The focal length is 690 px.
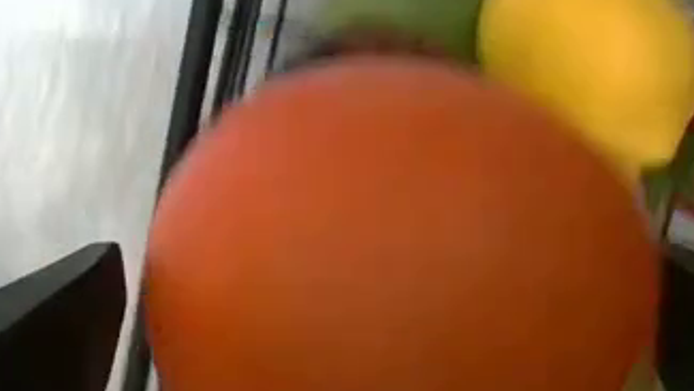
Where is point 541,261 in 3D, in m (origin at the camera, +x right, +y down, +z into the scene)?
(0.026, 0.009, 0.097)

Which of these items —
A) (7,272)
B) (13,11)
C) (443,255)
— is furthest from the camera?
(7,272)

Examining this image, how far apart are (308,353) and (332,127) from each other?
3.2cm

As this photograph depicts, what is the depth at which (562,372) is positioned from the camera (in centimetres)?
9.9

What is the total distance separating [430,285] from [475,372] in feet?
0.045

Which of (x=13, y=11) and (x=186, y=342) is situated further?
(x=13, y=11)

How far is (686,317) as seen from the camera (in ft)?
0.315

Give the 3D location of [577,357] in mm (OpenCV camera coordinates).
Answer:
(32, 22, 99)

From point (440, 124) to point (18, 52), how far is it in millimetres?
174

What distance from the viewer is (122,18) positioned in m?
0.224

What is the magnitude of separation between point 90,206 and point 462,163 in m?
0.177

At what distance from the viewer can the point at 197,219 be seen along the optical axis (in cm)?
10.2

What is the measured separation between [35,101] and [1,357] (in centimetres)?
17.3

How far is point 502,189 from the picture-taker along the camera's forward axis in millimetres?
97

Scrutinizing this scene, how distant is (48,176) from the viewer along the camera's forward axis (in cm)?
23.3

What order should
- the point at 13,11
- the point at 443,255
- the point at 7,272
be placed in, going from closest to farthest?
the point at 443,255, the point at 13,11, the point at 7,272

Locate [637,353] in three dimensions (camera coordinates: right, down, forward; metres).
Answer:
(0.041, 0.022, 0.102)

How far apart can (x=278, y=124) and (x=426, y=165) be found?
2.2 cm

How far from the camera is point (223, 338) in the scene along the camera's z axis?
100mm

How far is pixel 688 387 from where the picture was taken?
9.7 cm

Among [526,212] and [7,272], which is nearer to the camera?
[526,212]

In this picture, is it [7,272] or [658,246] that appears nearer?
[658,246]

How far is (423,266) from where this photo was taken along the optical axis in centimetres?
9.6
